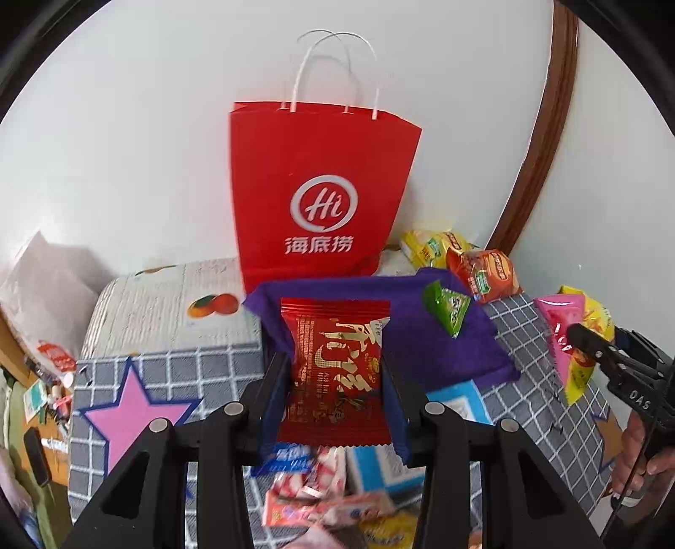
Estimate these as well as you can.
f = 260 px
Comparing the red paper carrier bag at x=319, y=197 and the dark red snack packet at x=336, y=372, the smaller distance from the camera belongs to the dark red snack packet.
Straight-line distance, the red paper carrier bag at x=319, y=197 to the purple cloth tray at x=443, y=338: 27.4 cm.
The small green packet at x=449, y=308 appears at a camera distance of 36.9 cm.
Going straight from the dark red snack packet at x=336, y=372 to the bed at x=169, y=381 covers 26.9 cm.
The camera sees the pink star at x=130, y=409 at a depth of 22.1 cm.
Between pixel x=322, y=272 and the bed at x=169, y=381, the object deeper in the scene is pixel x=322, y=272.
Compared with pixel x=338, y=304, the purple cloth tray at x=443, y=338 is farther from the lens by 24.9 cm.
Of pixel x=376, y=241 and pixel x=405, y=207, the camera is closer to pixel x=376, y=241.
